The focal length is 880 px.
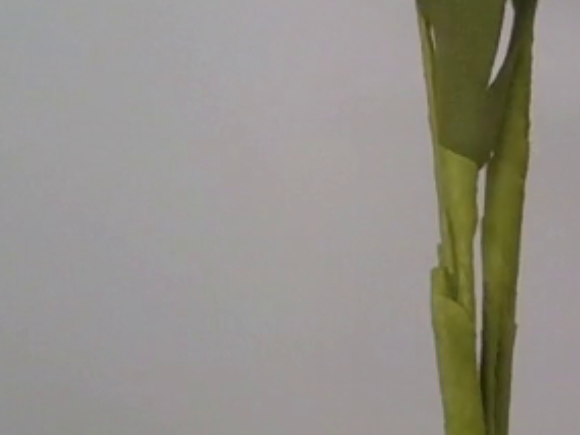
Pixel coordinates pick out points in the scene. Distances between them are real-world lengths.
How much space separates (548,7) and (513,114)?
1.094 ft

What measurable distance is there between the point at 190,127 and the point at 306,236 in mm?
85

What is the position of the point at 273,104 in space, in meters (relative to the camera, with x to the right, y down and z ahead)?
(-0.006, -0.058, 0.473)

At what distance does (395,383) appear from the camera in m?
0.48

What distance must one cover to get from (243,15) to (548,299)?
213 millimetres

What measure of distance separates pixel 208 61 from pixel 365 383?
0.631 ft

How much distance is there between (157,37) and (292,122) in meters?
0.08

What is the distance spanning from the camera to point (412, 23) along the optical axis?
43.3 cm

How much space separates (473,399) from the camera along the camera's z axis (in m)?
0.09

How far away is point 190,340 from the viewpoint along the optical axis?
53.3cm

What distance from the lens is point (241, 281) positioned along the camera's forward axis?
0.51 meters

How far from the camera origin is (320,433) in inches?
20.22

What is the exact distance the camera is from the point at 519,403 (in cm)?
45.7

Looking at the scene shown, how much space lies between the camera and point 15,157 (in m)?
0.55

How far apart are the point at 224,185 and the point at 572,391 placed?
219mm

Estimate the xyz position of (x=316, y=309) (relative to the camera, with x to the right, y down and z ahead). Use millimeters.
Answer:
(16, 52, 493)

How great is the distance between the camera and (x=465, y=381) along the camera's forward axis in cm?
9.1

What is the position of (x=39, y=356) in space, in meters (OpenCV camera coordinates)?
(-0.152, 0.089, 0.580)
